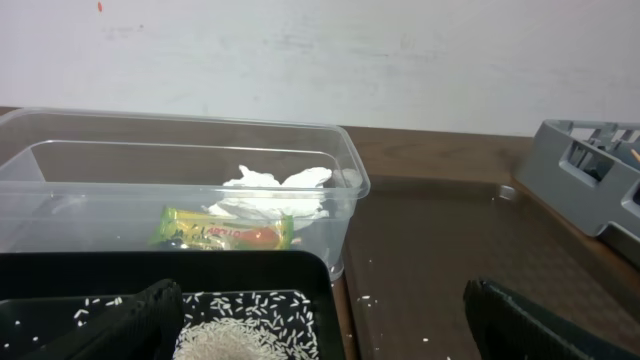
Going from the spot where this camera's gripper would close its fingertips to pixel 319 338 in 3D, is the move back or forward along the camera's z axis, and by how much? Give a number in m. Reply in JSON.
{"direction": "forward", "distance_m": 0.158}

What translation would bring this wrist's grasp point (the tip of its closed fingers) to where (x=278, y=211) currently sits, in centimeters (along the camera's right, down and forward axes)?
(-3.4, -0.9, 16.4)

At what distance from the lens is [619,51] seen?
2.071 ft

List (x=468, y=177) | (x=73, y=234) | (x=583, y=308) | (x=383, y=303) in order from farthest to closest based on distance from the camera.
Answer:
(x=468, y=177) > (x=583, y=308) > (x=383, y=303) > (x=73, y=234)

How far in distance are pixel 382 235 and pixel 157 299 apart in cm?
31.0

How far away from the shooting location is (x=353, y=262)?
329 mm

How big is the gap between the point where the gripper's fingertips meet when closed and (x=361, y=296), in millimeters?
214

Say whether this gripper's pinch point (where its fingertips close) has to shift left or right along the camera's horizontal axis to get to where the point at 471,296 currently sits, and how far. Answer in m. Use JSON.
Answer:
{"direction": "right", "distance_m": 0.042}

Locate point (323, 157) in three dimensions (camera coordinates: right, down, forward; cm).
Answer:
(0.1, -2.6, 36.7)

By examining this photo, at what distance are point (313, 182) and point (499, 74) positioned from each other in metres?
0.484

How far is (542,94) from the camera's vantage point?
65.5cm

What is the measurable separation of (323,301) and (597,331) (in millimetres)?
257

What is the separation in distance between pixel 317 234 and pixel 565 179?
1.286 feet

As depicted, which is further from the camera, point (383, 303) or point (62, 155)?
point (62, 155)

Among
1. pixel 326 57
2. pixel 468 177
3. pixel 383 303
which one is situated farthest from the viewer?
pixel 326 57

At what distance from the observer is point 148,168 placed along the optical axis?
1.166ft

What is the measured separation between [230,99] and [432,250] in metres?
0.416

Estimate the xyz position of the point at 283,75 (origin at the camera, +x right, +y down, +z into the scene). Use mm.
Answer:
(-67, -182, 563)

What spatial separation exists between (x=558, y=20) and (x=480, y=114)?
20.3 centimetres

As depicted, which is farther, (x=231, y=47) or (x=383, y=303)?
(x=231, y=47)

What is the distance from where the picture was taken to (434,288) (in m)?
0.314

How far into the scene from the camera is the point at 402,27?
21.67 inches

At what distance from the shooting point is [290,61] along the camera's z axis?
0.553 metres

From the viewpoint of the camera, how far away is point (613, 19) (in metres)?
0.596

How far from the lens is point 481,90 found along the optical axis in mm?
632

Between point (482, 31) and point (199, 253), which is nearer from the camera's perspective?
point (199, 253)

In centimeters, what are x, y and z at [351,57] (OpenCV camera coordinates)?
(5.1, -21.4, 56.4)
